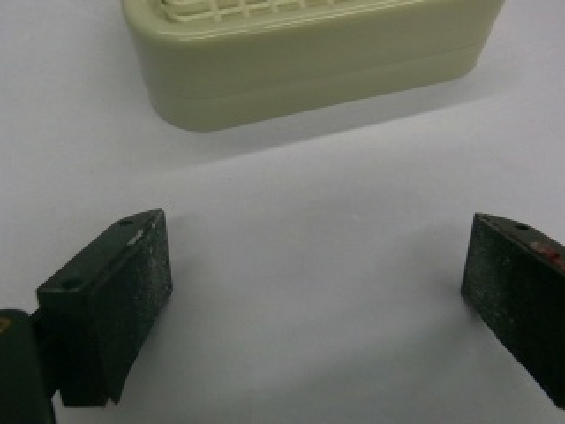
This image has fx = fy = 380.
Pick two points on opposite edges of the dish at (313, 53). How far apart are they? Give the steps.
Actual size ≈ 11.0 cm
Edges: (142, 65), (474, 65)
Apparent size = 474 − 142 = 332 px
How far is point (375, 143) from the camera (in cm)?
12.3
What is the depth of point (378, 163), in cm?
12.0
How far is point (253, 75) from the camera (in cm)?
11.3
